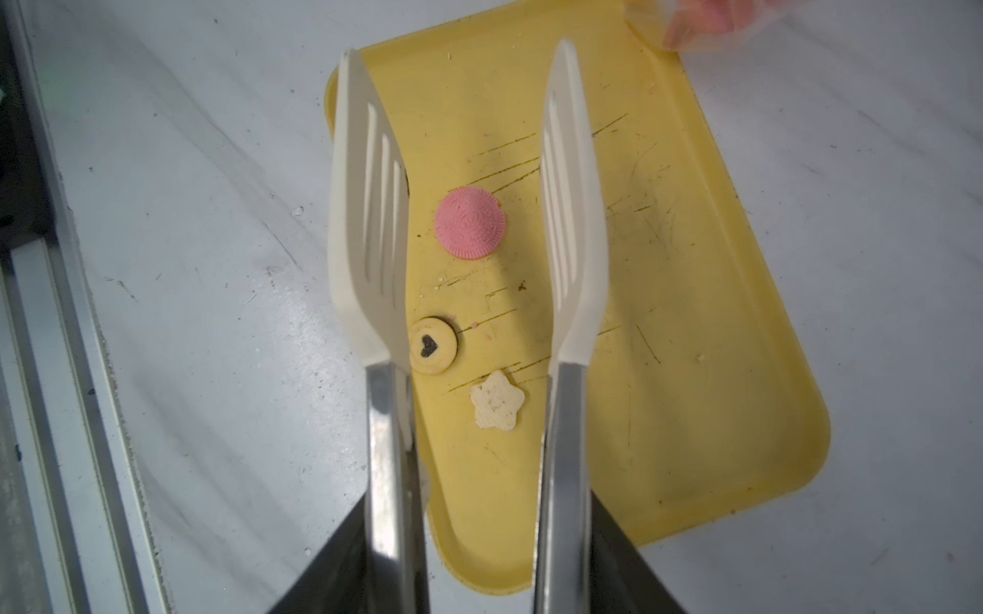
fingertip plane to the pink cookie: 14.5 cm.
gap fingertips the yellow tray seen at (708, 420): 16.5 cm.
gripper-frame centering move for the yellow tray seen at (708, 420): Right: 13.0 cm, then down: 5.4 cm.
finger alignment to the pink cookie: Left: 0.7 cm, then up: 3.6 cm.
